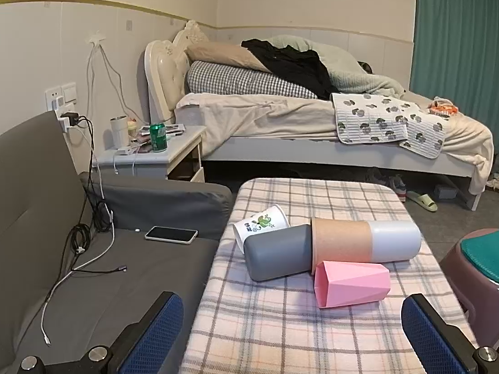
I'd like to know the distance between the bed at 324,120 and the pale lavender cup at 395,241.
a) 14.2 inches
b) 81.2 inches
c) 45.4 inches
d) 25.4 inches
c)
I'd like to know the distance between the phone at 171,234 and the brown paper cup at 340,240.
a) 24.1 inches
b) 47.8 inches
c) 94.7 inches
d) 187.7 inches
a)
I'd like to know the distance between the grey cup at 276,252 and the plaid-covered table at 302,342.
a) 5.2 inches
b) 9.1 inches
a)
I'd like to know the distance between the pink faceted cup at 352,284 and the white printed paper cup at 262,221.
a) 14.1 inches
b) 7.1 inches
b)
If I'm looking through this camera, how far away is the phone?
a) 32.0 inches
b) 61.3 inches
a)
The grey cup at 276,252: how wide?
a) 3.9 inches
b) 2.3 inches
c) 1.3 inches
a)
